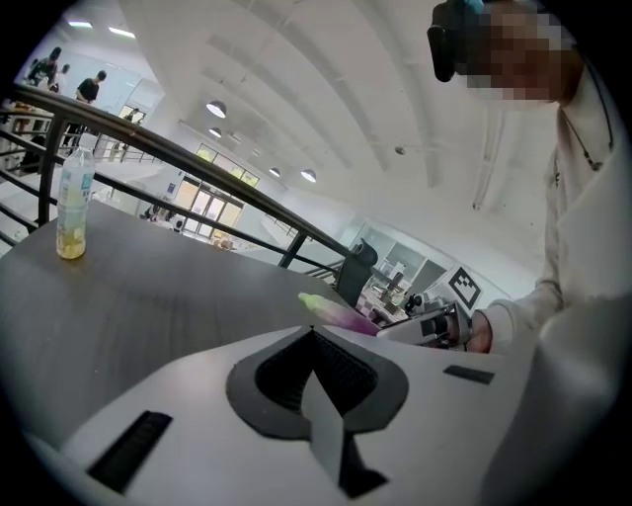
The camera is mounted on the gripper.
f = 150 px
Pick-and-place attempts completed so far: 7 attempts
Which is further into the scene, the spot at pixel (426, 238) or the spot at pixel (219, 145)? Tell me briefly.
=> The more distant is the spot at pixel (219, 145).
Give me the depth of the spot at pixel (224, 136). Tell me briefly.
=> The camera is 5.23 metres from the spot at pixel (224, 136).
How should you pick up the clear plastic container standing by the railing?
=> Grip it gently around the middle and keep it upright so it doesn't get crushed or tip over.
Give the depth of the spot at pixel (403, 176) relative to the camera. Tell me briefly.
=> Roughly 3.81 metres from the viewpoint.
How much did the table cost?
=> I can't tell from the photo.
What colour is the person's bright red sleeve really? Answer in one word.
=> White
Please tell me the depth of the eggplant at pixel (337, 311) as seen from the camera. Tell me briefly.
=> Its depth is about 0.20 metres.
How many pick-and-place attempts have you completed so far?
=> I have completed 7 attempts so far.
